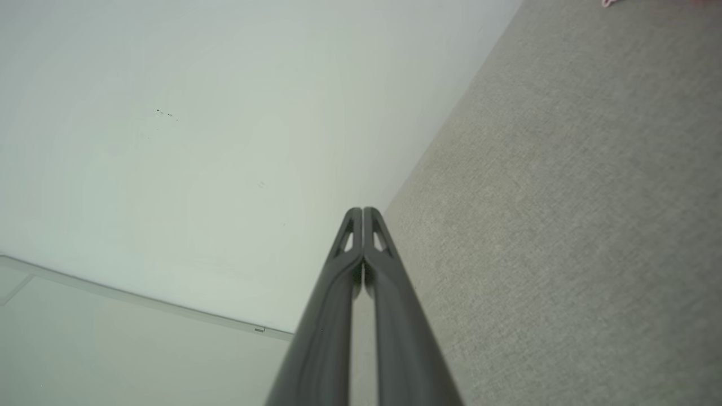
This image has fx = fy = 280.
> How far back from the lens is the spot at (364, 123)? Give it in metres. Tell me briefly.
Looks like 0.621 m.
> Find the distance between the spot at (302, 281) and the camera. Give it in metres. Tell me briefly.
Close to 0.918 m.
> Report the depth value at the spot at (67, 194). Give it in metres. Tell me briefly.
Estimated at 0.719 m.
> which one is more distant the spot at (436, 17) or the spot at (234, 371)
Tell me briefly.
That's the spot at (234, 371).
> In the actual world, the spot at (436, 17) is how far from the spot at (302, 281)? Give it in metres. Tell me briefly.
Looks like 0.809 m.
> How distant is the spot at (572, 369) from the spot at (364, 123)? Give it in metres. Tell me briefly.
Just about 0.558 m.
